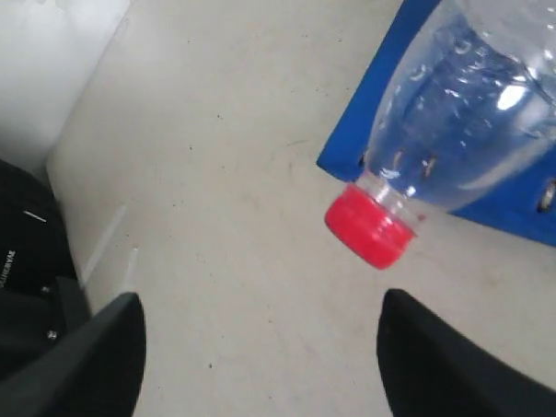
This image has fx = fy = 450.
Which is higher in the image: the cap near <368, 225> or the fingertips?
The cap near <368, 225>.
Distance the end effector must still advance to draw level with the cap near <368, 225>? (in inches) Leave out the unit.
1.9
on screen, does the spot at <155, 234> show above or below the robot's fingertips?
Above.
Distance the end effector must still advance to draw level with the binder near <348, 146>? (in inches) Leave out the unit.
5.8
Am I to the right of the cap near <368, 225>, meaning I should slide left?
No.
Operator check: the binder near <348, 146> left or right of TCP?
right
